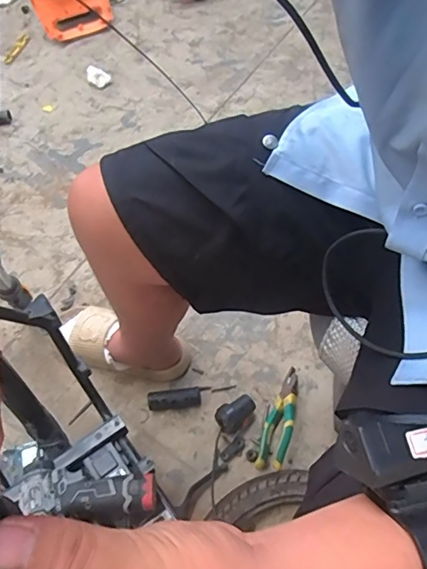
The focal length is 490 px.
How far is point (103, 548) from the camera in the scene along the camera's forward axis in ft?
0.60

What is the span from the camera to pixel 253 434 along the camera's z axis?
879mm

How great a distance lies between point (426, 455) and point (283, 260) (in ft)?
0.88

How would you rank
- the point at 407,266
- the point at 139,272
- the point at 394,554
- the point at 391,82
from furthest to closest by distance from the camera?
the point at 139,272 → the point at 407,266 → the point at 391,82 → the point at 394,554

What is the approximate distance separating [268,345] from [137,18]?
1.23 meters

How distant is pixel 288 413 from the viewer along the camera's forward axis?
0.86 m

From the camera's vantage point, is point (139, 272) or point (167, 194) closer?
point (167, 194)

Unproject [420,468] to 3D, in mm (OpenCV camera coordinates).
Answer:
(106, 94, 249)

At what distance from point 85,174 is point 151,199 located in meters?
0.10

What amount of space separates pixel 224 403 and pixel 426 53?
2.461 feet

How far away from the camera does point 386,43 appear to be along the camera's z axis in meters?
0.26

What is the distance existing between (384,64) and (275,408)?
0.71m

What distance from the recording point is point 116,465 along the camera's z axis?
2.588 ft

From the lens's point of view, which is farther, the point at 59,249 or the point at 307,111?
the point at 59,249

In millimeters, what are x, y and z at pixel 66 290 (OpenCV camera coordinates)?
(-326, 14, 1078)

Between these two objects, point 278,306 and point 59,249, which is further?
point 59,249

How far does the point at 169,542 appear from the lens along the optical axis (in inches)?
7.76

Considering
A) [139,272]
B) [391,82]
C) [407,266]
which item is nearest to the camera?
[391,82]

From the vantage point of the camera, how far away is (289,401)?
868mm

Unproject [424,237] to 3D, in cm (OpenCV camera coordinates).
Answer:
(14.8, -3.3, 34.0)

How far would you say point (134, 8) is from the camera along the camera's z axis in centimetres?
161.0

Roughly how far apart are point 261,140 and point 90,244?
22.4cm

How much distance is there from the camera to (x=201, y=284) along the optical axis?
53.3 cm
